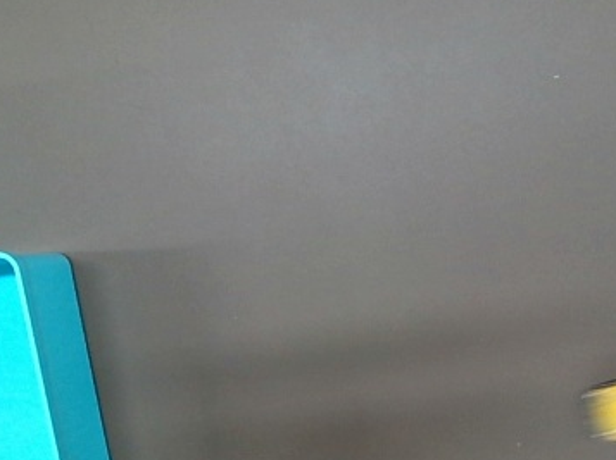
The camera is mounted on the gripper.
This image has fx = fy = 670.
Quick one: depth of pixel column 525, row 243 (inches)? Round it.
22 inches.
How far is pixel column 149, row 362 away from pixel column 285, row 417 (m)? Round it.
0.13 metres.
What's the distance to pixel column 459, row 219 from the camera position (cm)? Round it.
55 centimetres.
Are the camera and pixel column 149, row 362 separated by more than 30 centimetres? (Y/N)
Y.
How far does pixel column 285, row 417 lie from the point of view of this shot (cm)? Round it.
57 centimetres.
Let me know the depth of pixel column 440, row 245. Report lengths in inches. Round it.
22 inches.
